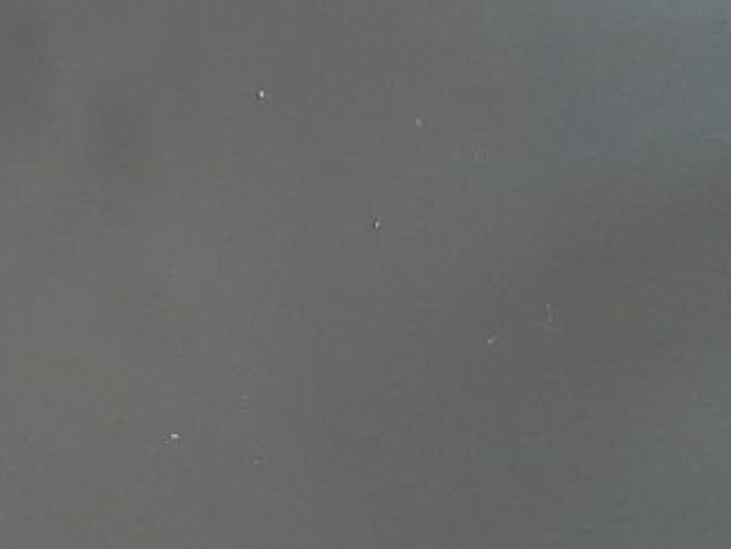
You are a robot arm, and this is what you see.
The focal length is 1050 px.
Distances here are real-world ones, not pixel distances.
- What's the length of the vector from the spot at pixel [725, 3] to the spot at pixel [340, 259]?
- roughly 7.2 inches
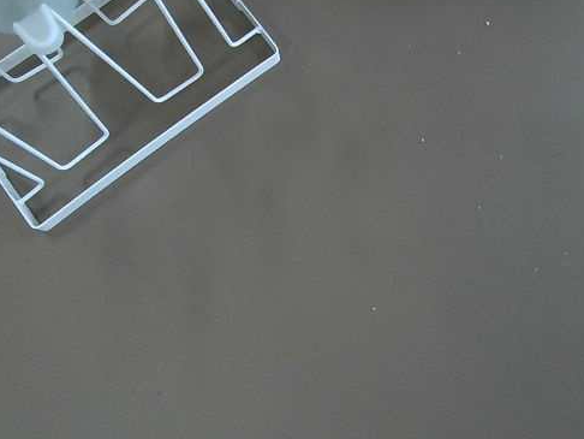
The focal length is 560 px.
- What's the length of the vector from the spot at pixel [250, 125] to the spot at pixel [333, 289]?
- roughly 5.5 inches
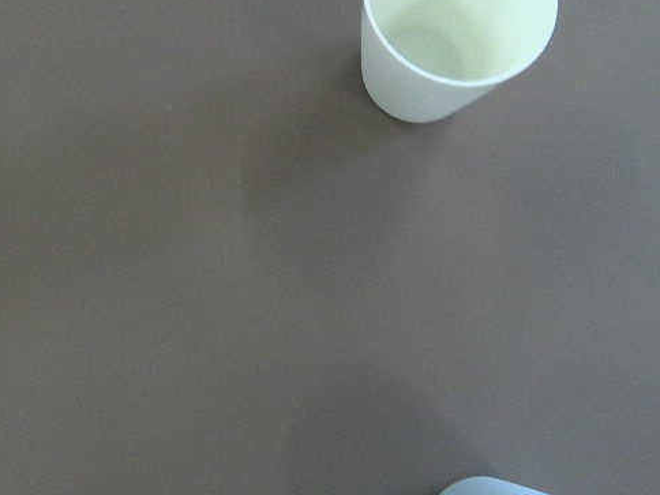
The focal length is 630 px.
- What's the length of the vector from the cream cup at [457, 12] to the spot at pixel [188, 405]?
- roughly 9.0 inches
